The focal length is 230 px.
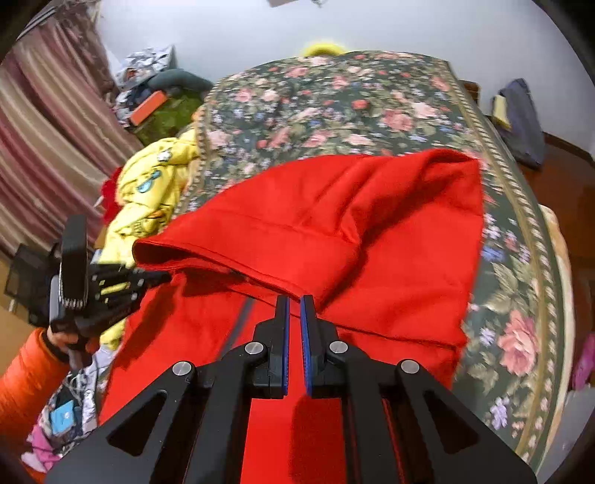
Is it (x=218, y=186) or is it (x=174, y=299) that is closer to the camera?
(x=174, y=299)

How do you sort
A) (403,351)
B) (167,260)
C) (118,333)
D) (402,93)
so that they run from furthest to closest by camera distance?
1. (118,333)
2. (402,93)
3. (167,260)
4. (403,351)

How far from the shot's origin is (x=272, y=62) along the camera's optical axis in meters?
0.534

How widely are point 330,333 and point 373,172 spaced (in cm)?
17.7

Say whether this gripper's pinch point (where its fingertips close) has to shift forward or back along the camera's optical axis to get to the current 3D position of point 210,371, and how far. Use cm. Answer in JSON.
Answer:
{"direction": "back", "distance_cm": 6.3}

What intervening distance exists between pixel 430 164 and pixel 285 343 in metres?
0.210

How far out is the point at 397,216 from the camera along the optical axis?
0.204 m

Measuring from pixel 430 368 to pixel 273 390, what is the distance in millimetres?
132

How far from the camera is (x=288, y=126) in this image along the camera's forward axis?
0.448 meters

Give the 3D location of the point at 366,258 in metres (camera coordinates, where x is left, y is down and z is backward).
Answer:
(-0.068, 0.012, -0.197)

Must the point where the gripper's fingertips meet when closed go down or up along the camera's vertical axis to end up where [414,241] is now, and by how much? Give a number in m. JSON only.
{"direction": "up", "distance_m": 0.041}

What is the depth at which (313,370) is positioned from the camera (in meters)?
0.068

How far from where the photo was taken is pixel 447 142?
0.941ft

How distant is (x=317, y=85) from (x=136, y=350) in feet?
2.137

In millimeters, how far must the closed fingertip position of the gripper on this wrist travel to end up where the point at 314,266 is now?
65

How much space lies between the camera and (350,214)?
203mm

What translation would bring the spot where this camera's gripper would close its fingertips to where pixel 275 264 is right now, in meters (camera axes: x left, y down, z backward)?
(0.015, -0.020, -0.071)

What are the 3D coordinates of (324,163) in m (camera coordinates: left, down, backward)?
(-0.040, -0.097, -0.256)

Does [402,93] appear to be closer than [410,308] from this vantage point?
No

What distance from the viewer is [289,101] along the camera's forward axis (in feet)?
1.612

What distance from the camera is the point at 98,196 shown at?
1203 mm

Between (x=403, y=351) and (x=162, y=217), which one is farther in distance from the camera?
(x=162, y=217)

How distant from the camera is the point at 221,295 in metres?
0.235

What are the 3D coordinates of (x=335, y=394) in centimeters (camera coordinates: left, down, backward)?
(-1.5, 5.0, -6.4)

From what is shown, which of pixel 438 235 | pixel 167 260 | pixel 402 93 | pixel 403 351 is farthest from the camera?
pixel 402 93

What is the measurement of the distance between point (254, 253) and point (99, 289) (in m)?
0.208

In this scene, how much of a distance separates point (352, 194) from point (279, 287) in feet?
0.364
